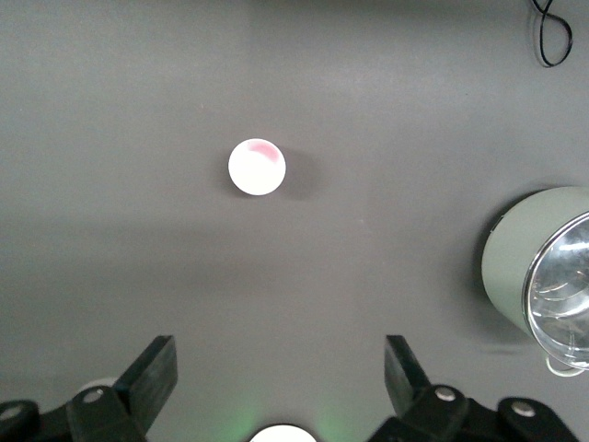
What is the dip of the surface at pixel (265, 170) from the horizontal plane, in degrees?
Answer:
About 22 degrees.
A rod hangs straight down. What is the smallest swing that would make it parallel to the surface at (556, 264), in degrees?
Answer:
About 84 degrees.
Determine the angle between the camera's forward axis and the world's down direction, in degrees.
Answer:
About 14 degrees.
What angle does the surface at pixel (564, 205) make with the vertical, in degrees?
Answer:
About 2 degrees.
